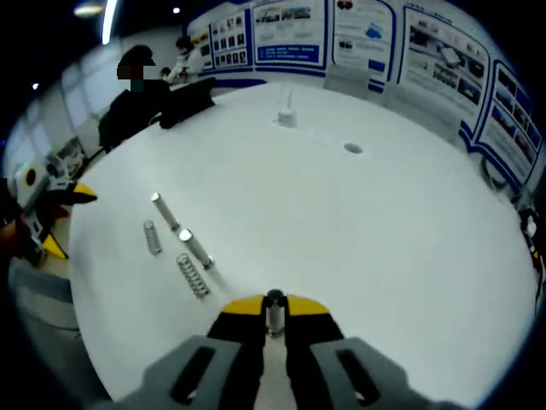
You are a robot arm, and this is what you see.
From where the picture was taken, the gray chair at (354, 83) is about 128 centimeters away.
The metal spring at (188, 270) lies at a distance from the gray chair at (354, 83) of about 191 centimeters.
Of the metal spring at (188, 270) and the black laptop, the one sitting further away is the black laptop.
